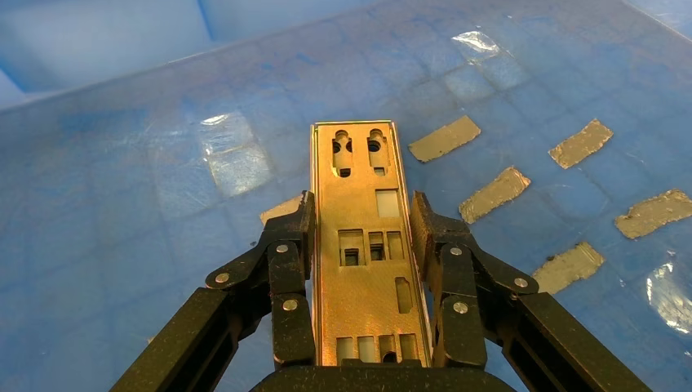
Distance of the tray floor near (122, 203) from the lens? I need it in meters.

0.218 m

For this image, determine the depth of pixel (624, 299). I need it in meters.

0.184 m

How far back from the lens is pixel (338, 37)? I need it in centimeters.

28.8 cm

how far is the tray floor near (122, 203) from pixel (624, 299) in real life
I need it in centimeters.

29.0 cm

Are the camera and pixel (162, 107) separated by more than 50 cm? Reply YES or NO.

NO

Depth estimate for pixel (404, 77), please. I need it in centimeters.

26.5 cm

